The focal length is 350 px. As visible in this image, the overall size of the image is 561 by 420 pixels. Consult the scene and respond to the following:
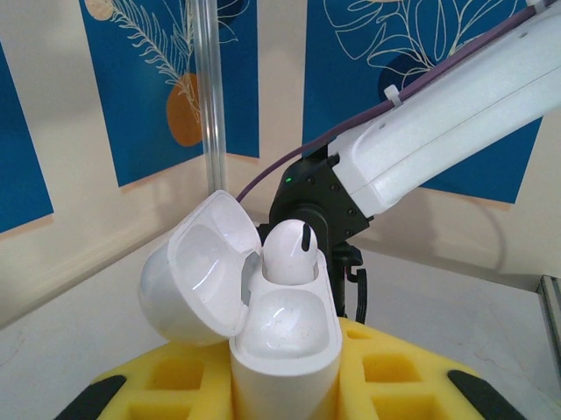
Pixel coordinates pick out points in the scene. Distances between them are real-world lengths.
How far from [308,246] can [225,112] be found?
788 mm

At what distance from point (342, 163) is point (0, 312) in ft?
1.896

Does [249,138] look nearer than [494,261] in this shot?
No

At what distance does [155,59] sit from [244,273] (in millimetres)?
710

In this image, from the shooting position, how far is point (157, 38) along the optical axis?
0.664 metres

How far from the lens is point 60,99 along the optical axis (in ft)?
1.742

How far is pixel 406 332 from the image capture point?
49.5 centimetres

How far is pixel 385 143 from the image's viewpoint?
229 millimetres

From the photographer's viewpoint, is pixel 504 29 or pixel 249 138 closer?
pixel 504 29

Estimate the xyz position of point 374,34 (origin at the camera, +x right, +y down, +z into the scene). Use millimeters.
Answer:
(167, -310, 611)

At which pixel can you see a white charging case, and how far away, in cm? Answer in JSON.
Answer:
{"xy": [286, 346], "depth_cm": 6.0}

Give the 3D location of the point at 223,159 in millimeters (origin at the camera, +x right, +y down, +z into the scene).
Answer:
(-146, -123, 877)

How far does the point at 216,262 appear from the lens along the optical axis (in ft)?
0.227

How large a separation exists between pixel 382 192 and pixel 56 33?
0.543 m

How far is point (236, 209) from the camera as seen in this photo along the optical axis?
0.316 ft

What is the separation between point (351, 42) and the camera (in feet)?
2.078

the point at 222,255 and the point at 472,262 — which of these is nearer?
the point at 222,255

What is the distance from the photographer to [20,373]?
43.3 centimetres
